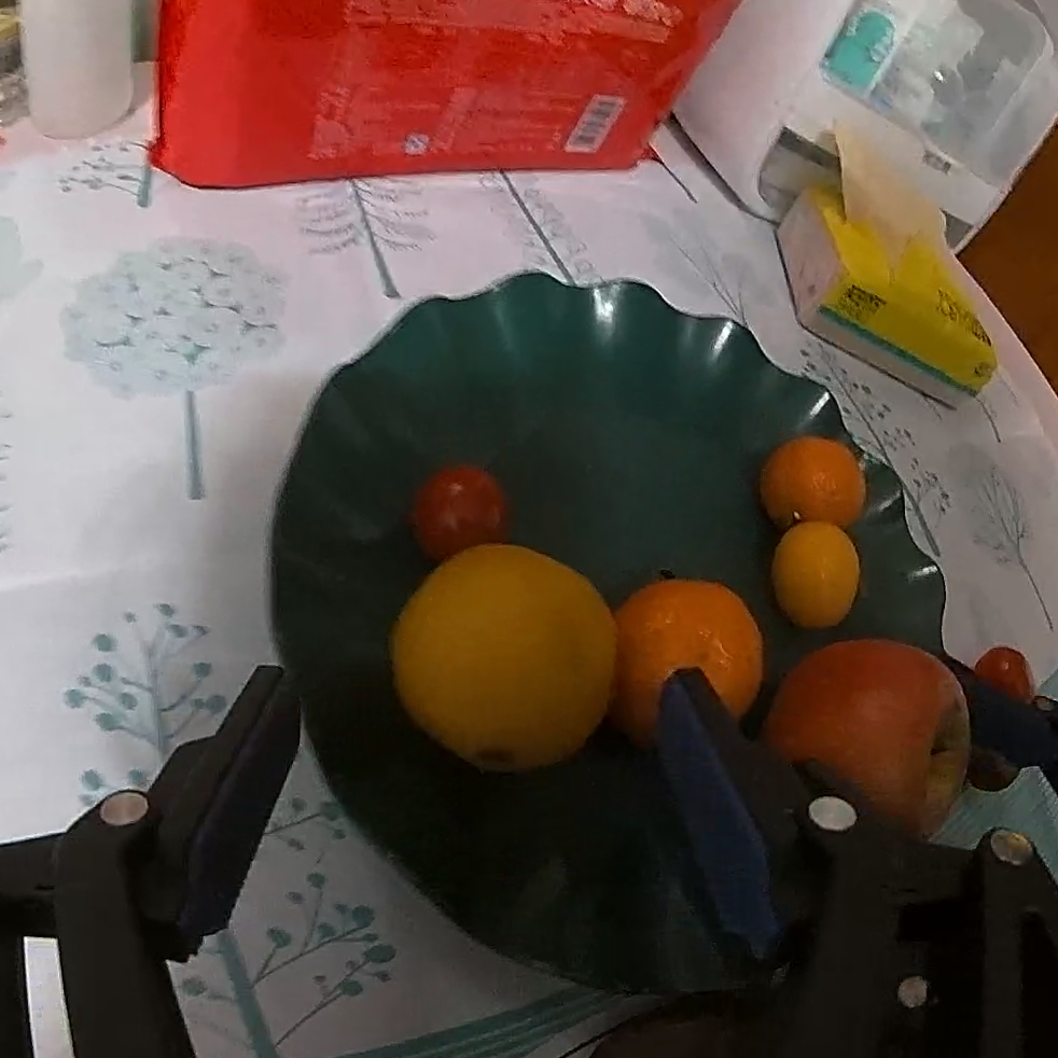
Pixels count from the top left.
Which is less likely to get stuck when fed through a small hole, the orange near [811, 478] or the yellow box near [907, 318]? the orange
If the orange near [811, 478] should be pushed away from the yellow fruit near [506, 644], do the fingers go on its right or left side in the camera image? left
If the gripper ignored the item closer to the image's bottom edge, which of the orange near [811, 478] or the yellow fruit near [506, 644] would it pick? the orange
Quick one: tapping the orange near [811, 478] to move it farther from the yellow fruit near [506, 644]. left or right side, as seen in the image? left
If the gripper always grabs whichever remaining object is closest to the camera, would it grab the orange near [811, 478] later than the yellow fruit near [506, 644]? yes
